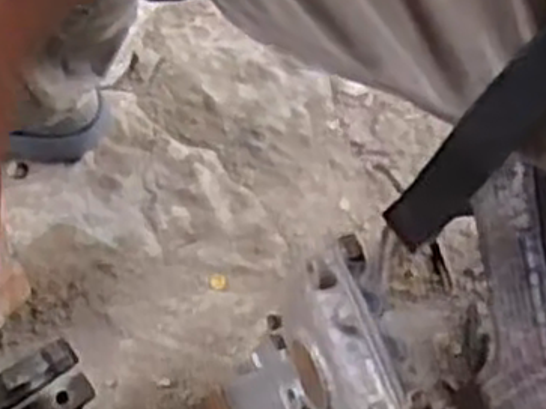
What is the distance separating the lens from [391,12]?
452 mm

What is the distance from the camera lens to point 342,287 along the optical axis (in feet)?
2.037

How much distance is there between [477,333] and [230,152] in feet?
0.795

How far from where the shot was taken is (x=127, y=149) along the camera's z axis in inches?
34.27

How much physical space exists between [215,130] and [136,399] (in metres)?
0.242

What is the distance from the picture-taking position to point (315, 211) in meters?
0.891

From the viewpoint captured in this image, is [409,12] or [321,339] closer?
[409,12]

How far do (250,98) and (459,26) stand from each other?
1.525 ft

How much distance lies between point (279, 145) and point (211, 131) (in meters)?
0.058

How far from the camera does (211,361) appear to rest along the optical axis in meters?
0.813

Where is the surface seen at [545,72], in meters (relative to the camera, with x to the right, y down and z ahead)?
(0.104, -0.050, 0.434)

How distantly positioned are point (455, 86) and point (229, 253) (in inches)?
16.15

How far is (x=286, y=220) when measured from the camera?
0.884 metres

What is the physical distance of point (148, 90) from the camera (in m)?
0.904

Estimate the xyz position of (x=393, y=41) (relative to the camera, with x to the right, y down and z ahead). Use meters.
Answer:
(0.049, -0.068, 0.460)

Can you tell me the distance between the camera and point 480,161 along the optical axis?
47.2 centimetres

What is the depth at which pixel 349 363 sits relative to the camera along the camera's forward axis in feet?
2.029

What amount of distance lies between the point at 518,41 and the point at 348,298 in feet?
0.714

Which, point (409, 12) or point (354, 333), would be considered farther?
point (354, 333)

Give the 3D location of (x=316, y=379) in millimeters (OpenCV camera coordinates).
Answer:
(26, 107, 656)
